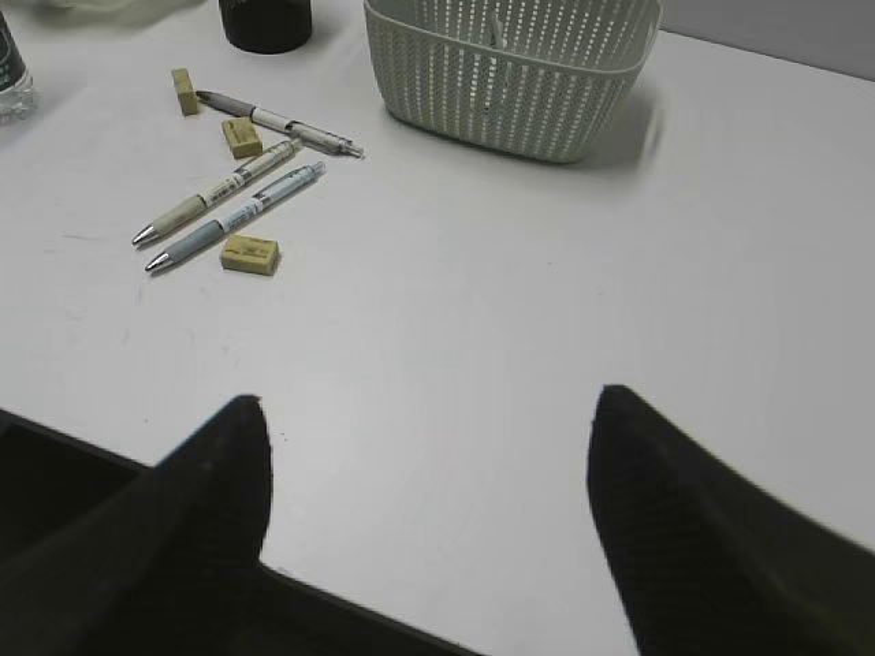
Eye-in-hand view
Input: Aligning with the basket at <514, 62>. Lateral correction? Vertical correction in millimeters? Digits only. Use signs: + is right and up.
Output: 61, 33
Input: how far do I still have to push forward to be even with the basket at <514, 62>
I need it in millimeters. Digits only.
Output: 372
